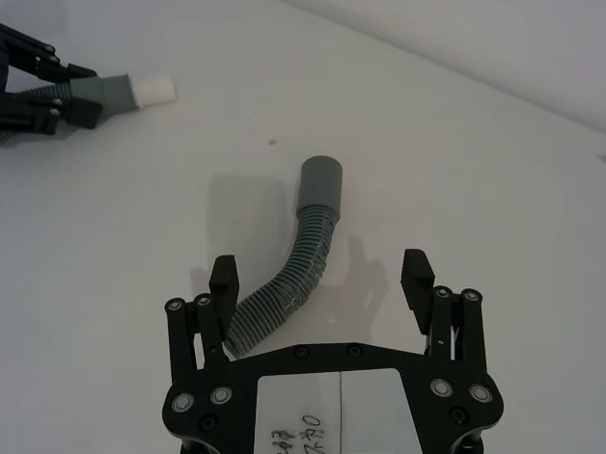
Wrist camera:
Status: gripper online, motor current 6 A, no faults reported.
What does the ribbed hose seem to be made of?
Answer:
Flexible plastic
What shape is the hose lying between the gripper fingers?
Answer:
It is a curved, ribbed tube with a smooth cylindrical end.
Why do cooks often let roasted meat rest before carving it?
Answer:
Resting helps the meat keep its juices when it is cut.
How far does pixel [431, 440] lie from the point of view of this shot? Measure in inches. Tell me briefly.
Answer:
About 3.6 inches from the camera.
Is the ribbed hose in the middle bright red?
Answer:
No, it's grey.
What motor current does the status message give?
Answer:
6 A
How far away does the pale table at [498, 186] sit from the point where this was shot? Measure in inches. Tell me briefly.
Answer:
Estimated at 10.0 inches.
